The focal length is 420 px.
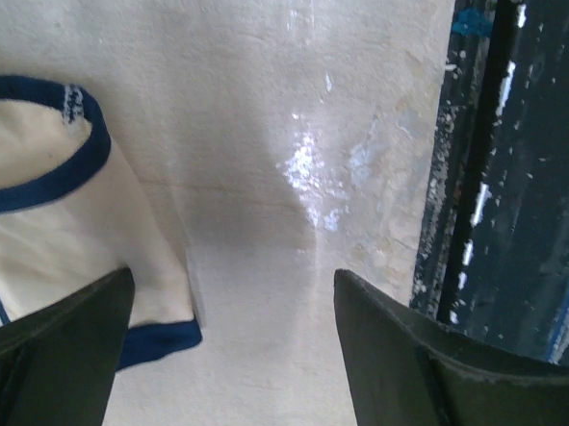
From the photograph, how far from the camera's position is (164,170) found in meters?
0.14

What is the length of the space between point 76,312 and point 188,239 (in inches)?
2.15

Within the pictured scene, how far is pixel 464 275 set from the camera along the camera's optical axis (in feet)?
0.62

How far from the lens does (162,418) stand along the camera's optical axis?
7.16 inches

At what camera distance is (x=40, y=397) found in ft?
0.26

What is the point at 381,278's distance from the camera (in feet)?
0.59

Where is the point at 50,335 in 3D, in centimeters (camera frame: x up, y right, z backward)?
(-2.6, -5.0, -8.5)

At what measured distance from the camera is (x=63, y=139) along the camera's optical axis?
0.395ft

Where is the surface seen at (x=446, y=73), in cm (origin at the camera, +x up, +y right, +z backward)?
(5.0, 5.8, -15.3)

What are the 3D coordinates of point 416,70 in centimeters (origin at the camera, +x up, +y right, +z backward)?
(4.9, 4.5, -14.6)

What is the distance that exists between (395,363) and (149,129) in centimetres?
9.6

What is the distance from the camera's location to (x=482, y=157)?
166mm

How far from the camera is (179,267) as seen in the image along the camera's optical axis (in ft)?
0.50

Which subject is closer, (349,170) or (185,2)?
(185,2)

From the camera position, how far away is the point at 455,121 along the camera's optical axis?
0.527 ft

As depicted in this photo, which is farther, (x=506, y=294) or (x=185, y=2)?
(x=506, y=294)

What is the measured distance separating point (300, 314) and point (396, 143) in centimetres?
8.0

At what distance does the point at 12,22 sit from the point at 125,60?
0.101 ft

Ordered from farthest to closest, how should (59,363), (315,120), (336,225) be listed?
(336,225) → (315,120) → (59,363)

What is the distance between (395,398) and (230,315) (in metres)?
0.09

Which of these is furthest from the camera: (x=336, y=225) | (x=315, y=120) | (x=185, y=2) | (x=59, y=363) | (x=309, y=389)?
(x=309, y=389)

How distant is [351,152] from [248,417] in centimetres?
13.3

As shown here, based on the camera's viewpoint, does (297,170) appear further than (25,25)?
Yes
